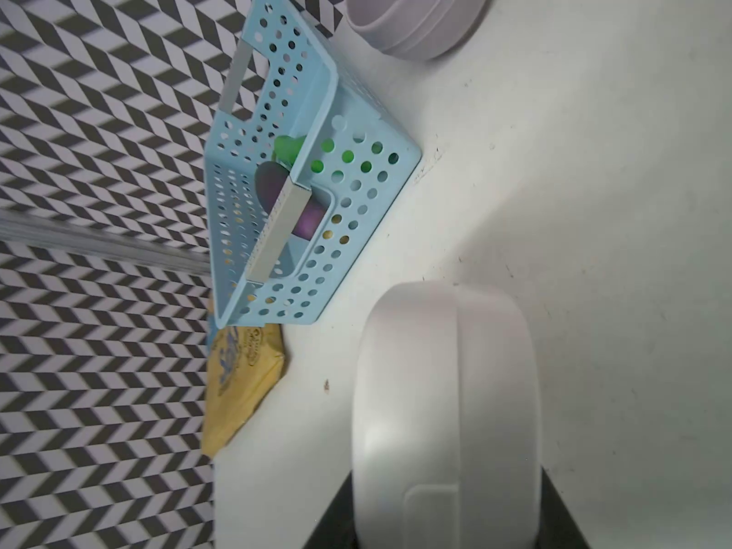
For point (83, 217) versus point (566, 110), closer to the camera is point (566, 110).
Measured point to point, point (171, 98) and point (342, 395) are 47.3 centimeters apart.
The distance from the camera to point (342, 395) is 26.7 centimeters.
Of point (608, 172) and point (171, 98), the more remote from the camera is point (171, 98).
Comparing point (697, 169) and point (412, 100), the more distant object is point (412, 100).
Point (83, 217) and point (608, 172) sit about 77.4 centimeters from each other.
